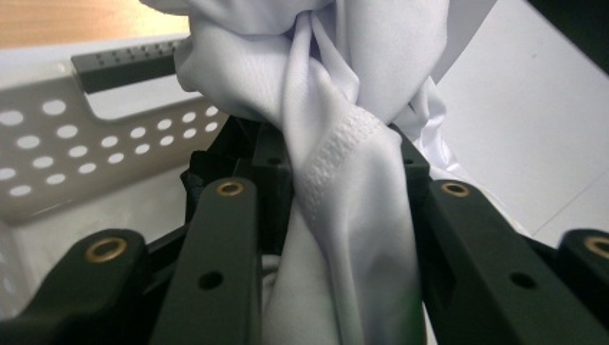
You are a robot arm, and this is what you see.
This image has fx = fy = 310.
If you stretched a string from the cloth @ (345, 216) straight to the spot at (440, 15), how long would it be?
Close to 6.8 cm.
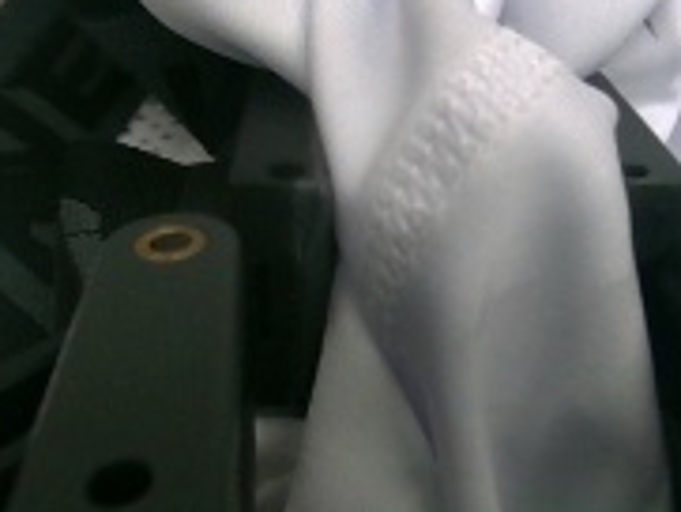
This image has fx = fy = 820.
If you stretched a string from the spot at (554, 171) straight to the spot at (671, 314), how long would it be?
Close to 1.9 cm.
